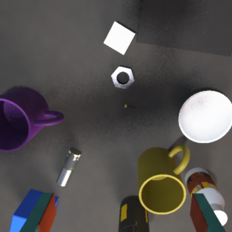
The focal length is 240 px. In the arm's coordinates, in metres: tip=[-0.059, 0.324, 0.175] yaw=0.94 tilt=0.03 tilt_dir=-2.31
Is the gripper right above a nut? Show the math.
Nut: at (120, 84)
Spot straight below the gripper: (128, 100)
Gap right in the picture ≈ -0.013 m
Gap up in the picture ≈ 0.030 m
Picture right, in the arm's axes = (cos(yaw), sin(yaw)) = (cos(0.94), sin(0.94)) = (0.590, 0.808)
Picture up, in the arm's axes = (-sin(yaw), cos(yaw)) = (-0.808, 0.590)
Move = gap right × picture right + gap up × picture up = -0.013 × (0.590, 0.808) + 0.030 × (-0.808, 0.590) = (-0.032, 0.007) m
New position = tip + move = (-0.059, 0.324) + (-0.032, 0.007) = (-0.091, 0.331) m
Length of the move = √((-0.032)² + 0.007²) = 0.033 m
Lined up (within 0.02 m)? 0.033 ≥ 0.02, so no
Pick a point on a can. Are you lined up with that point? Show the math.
Can: at (133, 218)
Spot straight below the gripper: (128, 100)
Gap right in the picture ≈ 0.012 m
Gap up in the picture ≈ -0.186 m
Picture right, in the arm's axes = (cos(yaw), sin(yaw)) = (cos(0.94), sin(0.94)) = (0.590, 0.808)
Picture up, in the arm's axes = (-sin(yaw), cos(yaw)) = (-0.808, 0.590)
Move = gap right × picture right + gap up × picture up = 0.012 × (0.590, 0.808) + (-0.186) × (-0.808, 0.590) = (0.157, -0.100) m
New position = tip + move = (-0.059, 0.324) + (0.157, -0.100) = (0.098, 0.224) m
Length of the move = √(0.157² + (-0.100)²) = 0.186 m
Lined up (within 0.02 m)? 0.186 ≥ 0.02, so no
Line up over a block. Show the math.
Block: at (119, 38)
Spot straight below the gripper: (128, 100)
Gap right in the picture ≈ -0.014 m
Gap up in the picture ≈ 0.099 m
Picture right, in the arm's axes = (cos(yaw), sin(yaw)) = (cos(0.94), sin(0.94)) = (0.590, 0.808)
Picture up, in the arm's axes = (-sin(yaw), cos(yaw)) = (-0.808, 0.590)
Move = gap right × picture right + gap up × picture up = -0.014 × (0.590, 0.808) + 0.099 × (-0.808, 0.590) = (-0.088, 0.047) m
New position = tip + move = (-0.059, 0.324) + (-0.088, 0.047) = (-0.147, 0.371) m
Length of the move = √((-0.088)² + 0.047²) = 0.100 m
Lined up to begin with (within 0.02 m)? 0.100 ≥ 0.02, so no
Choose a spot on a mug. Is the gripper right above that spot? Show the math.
Mug: at (162, 187)
Spot straight below the gripper: (128, 100)
Gap right in the picture ≈ 0.061 m
Gap up in the picture ≈ -0.148 m
Picture right, in the arm's axes = (cos(yaw), sin(yaw)) = (cos(0.94), sin(0.94)) = (0.590, 0.808)
Picture up, in the arm's axes = (-sin(yaw), cos(yaw)) = (-0.808, 0.590)
Move = gap right × picture right + gap up × picture up = 0.061 × (0.590, 0.808) + (-0.148) × (-0.808, 0.590) = (0.156, -0.038) m
New position = tip + move = (-0.059, 0.324) + (0.156, -0.038) = (0.097, 0.286) m
Length of the move = √(0.156² + (-0.038)²) = 0.161 m
Lined up (within 0.02 m)? 0.161 ≥ 0.02, so no
